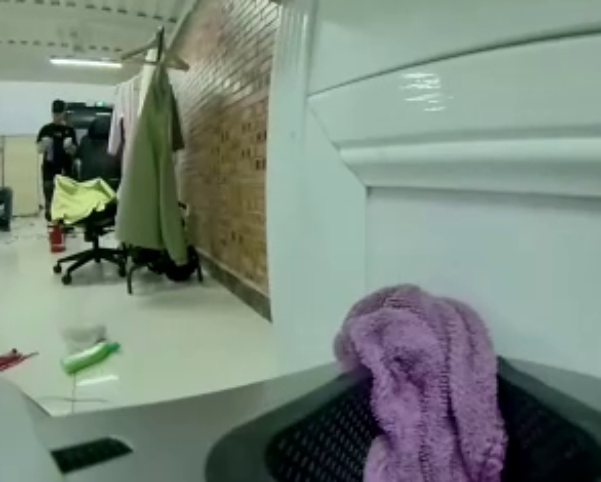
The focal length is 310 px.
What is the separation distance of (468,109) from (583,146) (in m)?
0.040

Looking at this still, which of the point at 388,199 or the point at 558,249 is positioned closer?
the point at 558,249

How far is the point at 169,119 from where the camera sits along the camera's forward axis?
185.5cm

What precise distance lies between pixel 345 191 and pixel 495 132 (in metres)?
0.078

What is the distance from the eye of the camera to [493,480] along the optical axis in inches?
2.63

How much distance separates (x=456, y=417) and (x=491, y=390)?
0.013 metres

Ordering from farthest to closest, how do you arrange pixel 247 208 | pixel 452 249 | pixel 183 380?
pixel 247 208 → pixel 183 380 → pixel 452 249

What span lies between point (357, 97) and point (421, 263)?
0.079 metres

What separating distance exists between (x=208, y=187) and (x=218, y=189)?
0.770 feet

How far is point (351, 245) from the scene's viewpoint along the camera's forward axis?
0.147 metres

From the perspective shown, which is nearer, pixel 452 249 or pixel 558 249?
pixel 558 249

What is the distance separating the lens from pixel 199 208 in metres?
2.353

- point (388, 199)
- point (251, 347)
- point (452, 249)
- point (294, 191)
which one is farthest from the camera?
point (251, 347)

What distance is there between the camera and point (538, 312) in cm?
7.5

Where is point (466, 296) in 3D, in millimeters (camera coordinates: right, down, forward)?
(56, 21, 98)

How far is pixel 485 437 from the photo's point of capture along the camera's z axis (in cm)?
7.0

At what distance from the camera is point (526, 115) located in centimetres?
6.8

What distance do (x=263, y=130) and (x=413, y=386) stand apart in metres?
1.375

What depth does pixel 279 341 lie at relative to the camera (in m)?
0.229

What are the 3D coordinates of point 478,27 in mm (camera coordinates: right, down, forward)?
(52, -71, 76)

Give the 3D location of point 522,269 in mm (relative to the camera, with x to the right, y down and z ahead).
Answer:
(66, 11, 79)

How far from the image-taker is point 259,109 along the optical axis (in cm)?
137.8
